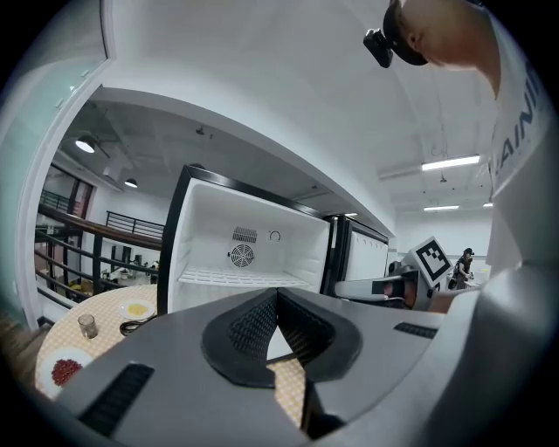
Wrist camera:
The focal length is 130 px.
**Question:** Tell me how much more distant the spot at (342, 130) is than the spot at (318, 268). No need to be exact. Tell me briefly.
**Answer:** 135 cm, approximately.

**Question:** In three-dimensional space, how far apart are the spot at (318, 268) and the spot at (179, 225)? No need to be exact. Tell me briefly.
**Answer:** Approximately 35 cm.

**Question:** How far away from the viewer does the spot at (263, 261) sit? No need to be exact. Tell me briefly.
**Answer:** Looks like 46 cm.

